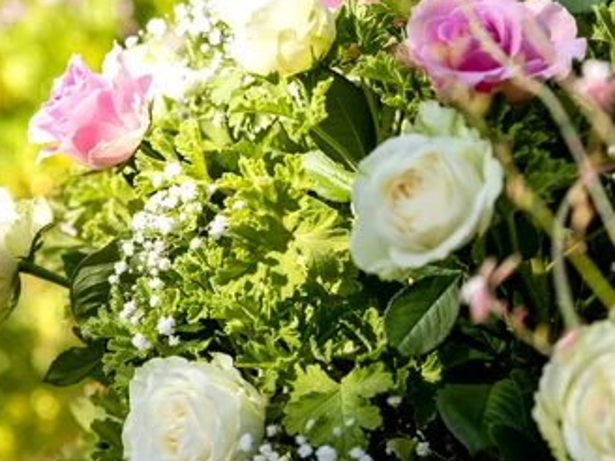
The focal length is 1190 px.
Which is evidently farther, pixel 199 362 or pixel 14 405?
pixel 14 405

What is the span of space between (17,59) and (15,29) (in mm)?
96

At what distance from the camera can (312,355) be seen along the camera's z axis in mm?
770

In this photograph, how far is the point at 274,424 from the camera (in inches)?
31.5

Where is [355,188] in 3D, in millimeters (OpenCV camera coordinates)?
(26, -23, 666)

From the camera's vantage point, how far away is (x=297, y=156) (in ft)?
2.63

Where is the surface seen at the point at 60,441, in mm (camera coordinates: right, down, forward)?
(-641, 549, 3060)

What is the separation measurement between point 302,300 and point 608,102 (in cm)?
27

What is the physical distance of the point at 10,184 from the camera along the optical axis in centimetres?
299

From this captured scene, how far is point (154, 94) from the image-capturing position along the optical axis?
923 mm

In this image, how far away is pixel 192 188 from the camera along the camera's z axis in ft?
2.69

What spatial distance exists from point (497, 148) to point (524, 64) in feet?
0.19

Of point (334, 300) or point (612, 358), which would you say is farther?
point (334, 300)

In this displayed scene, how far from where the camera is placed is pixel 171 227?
0.82 metres

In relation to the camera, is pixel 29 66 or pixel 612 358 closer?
pixel 612 358

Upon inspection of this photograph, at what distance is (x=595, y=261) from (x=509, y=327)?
0.22 feet

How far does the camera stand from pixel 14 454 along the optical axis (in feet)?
9.97

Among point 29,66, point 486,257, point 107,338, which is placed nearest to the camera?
point 486,257

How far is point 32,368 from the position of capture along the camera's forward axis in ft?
10.0

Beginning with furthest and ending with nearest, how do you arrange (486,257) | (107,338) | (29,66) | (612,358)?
(29,66), (107,338), (486,257), (612,358)

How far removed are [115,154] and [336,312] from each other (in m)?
0.21

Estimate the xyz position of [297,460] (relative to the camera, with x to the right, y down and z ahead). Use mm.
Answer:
(-7, 152, 786)

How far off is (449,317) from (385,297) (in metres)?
0.08
